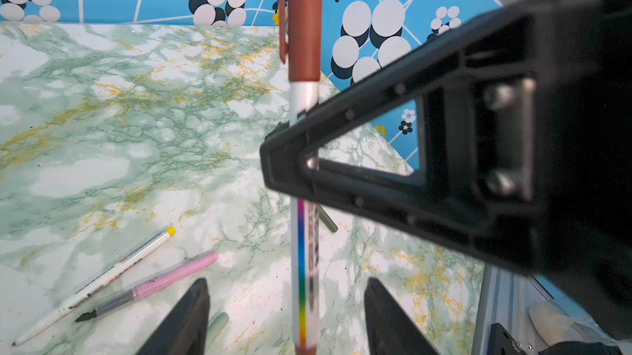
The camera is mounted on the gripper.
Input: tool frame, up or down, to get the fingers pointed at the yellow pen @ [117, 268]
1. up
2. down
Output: 2
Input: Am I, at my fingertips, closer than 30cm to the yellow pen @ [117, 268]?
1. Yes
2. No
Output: 1
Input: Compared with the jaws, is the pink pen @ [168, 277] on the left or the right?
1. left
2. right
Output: 1
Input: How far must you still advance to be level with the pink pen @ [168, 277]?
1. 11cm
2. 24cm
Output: 1
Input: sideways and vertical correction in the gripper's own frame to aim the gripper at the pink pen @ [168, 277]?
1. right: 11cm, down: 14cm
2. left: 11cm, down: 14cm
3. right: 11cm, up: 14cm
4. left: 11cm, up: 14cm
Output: 2
